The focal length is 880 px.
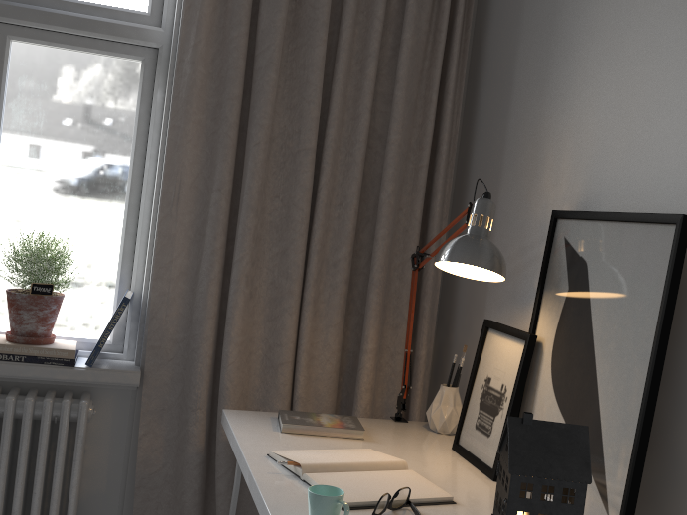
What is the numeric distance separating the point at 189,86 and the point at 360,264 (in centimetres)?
71

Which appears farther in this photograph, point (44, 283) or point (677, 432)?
point (44, 283)

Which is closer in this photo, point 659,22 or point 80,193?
point 659,22

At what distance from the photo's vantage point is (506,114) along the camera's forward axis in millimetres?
2425

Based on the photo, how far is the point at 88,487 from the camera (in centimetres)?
256

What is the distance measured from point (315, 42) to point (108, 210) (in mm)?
791

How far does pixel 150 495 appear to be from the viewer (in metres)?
2.52

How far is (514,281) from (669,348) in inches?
27.1

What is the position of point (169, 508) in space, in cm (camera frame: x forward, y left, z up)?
(252, 50, -71)

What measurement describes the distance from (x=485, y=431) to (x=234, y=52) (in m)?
1.22

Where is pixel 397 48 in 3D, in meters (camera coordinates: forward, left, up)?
(2.61, -0.16, 0.62)

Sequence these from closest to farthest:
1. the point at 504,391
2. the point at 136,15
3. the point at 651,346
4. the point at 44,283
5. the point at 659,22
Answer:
the point at 651,346 < the point at 659,22 < the point at 504,391 < the point at 44,283 < the point at 136,15

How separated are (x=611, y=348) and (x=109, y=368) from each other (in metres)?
1.42

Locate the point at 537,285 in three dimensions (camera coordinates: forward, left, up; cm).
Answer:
(199, -44, -6)

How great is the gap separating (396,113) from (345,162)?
0.20m

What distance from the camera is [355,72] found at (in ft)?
8.44

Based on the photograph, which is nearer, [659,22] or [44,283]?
[659,22]

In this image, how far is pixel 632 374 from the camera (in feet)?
5.22

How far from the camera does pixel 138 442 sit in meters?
2.51

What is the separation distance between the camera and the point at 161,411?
2.51 m

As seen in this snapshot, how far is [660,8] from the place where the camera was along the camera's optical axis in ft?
5.72

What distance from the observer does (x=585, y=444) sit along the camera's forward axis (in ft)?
4.76

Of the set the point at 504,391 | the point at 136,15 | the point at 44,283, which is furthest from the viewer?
the point at 136,15
